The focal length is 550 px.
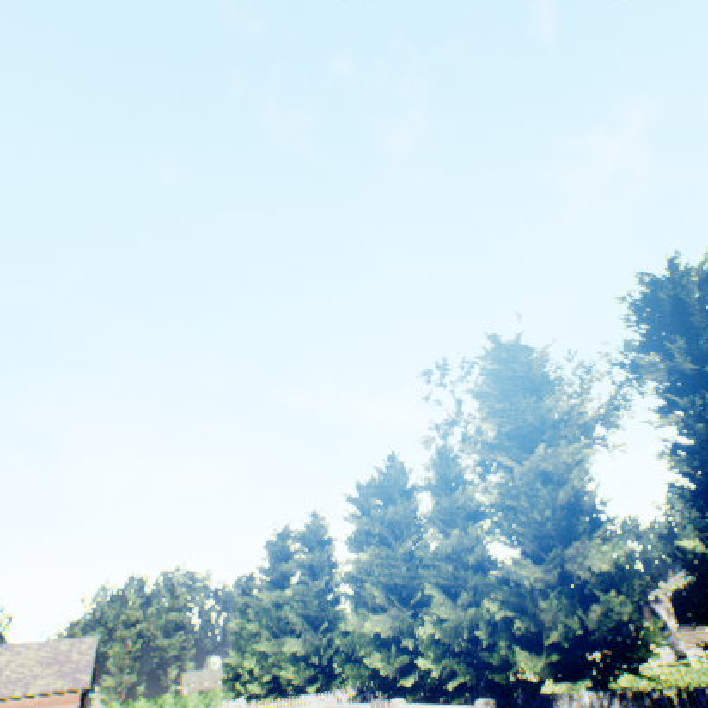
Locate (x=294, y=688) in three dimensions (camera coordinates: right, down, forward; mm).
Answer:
(-3497, 20679, 33709)

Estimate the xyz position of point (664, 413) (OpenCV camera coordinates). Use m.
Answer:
(9.26, 1.82, 15.74)

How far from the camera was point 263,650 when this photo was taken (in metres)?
43.4

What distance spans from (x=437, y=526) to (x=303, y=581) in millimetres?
16975

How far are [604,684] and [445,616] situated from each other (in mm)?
6010

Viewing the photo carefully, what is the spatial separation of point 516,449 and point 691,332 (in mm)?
7128

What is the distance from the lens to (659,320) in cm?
1565

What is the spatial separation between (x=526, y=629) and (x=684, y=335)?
414 inches

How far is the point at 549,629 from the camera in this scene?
652 inches

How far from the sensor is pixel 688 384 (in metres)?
14.9

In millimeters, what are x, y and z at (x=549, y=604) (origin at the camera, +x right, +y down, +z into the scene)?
(6090, 7789, 16497)

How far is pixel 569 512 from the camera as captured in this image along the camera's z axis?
58.5 ft

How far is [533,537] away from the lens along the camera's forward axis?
1867cm

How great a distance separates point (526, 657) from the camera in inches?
651

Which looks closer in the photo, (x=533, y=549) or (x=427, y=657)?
(x=533, y=549)

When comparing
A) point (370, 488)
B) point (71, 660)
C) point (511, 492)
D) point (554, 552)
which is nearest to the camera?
point (554, 552)

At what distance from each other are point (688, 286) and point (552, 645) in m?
11.7

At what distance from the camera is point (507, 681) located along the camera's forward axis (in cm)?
1962

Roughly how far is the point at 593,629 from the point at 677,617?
26138mm

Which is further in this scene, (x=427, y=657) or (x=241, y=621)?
(x=241, y=621)

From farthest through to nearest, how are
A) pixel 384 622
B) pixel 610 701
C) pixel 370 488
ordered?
pixel 370 488
pixel 384 622
pixel 610 701

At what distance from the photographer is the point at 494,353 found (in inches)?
814

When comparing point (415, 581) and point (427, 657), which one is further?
point (415, 581)
